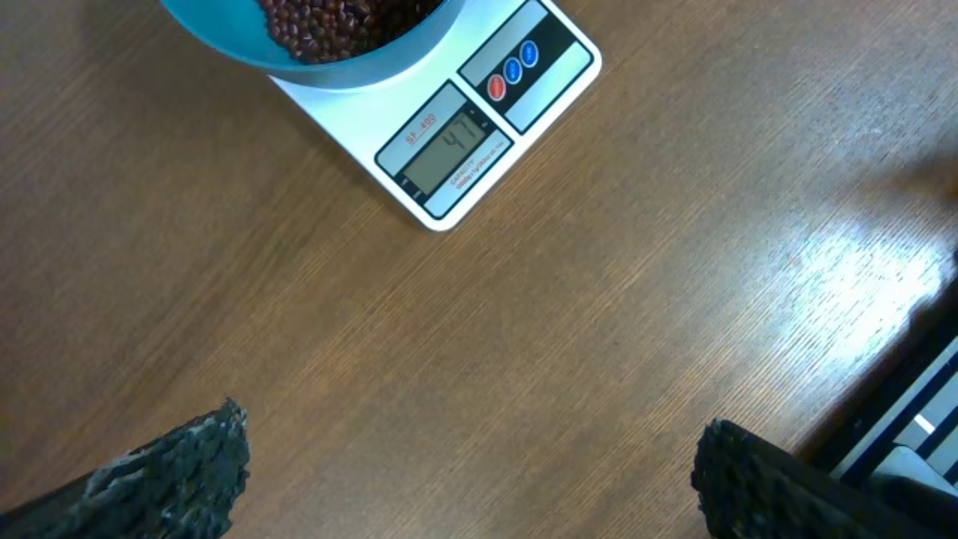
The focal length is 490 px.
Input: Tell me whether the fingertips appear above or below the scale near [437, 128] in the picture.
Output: In the picture, the fingertips are below the scale near [437, 128].
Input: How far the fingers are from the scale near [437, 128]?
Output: I estimate 23.4 cm.
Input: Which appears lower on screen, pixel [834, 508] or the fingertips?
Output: In the 2D image, pixel [834, 508] appears lower than the fingertips.
